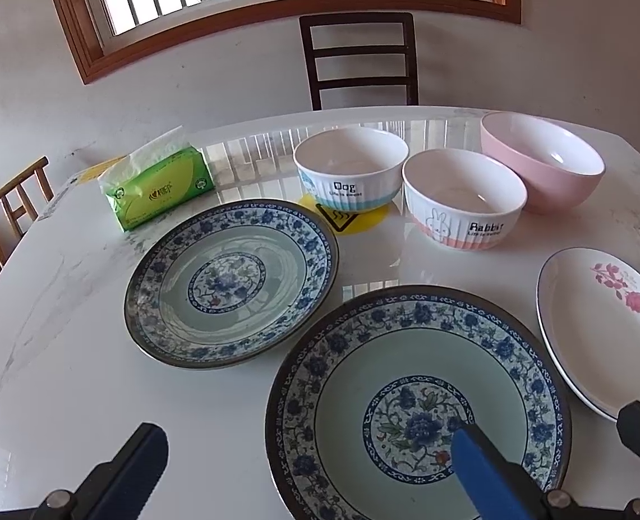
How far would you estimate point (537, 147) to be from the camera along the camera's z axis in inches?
13.98

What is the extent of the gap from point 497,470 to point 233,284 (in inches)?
10.37

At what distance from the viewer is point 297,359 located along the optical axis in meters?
0.22

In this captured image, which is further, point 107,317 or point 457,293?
point 107,317

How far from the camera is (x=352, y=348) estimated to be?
23.3 centimetres

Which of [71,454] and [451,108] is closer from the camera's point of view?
[71,454]

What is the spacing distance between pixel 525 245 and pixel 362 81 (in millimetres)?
899

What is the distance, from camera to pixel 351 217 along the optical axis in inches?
13.96

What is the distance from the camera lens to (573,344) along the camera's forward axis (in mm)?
220

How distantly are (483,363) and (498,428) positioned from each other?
0.05 m

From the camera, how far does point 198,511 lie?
0.17m

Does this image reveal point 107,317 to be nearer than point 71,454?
No

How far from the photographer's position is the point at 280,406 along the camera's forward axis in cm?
19.7

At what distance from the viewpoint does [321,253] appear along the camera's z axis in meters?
0.30

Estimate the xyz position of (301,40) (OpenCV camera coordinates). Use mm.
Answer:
(-51, -723, 957)

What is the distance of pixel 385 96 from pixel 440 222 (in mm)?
1010

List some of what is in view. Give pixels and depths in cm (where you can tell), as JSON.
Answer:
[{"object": "pink bowl", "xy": [541, 159]}, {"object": "wooden chair", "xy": [14, 204]}, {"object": "yellow coaster", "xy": [350, 216], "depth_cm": 35.7}, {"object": "dark chair", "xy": [358, 58], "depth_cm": 101.7}, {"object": "large blue-patterned plate", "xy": [418, 428], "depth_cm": 19.0}, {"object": "smaller blue-patterned plate", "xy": [230, 282], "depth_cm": 30.2}]

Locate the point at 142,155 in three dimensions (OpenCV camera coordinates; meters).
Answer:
(-0.227, -0.147, 0.394)
